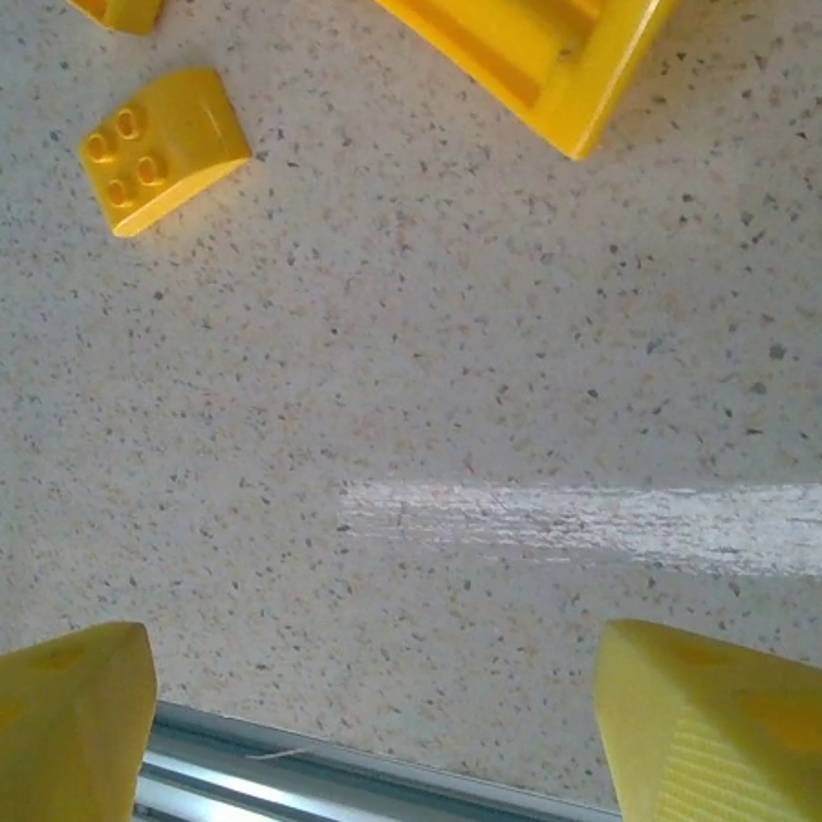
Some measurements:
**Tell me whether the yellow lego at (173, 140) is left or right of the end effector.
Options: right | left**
left

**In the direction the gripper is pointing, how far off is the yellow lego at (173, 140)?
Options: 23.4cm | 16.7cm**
16.7cm

